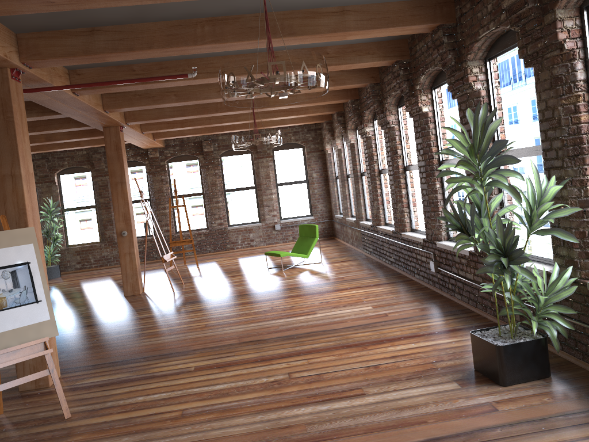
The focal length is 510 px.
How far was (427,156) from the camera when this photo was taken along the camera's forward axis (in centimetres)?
674

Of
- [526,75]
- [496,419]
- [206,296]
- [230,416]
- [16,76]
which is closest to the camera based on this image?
[496,419]

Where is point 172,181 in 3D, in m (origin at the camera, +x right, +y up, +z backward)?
(-3.42, 0.44, -14.24)

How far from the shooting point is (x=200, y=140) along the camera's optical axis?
554 inches

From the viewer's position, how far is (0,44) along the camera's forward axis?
4477 mm

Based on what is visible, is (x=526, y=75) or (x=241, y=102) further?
(x=526, y=75)

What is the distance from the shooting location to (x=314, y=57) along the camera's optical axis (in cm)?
349

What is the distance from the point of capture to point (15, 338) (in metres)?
4.03

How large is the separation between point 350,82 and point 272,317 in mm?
3911

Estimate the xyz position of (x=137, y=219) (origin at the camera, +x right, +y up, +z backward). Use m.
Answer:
(-4.35, -0.61, -14.13)

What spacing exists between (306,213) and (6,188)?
1027cm

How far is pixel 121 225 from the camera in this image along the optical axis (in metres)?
9.23

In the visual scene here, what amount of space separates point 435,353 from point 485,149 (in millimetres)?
1965

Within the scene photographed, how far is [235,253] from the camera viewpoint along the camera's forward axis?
1372 centimetres

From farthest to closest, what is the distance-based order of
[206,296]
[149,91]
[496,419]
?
[206,296], [149,91], [496,419]

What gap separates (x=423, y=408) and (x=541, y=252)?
6.47 feet

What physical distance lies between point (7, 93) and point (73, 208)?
9812mm

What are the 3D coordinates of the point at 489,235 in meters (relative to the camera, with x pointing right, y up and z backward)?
(1.43, -0.28, -3.74)

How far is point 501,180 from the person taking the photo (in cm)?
355

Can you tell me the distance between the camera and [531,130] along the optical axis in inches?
181

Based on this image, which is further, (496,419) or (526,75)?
(526,75)

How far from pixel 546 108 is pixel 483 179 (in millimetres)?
887
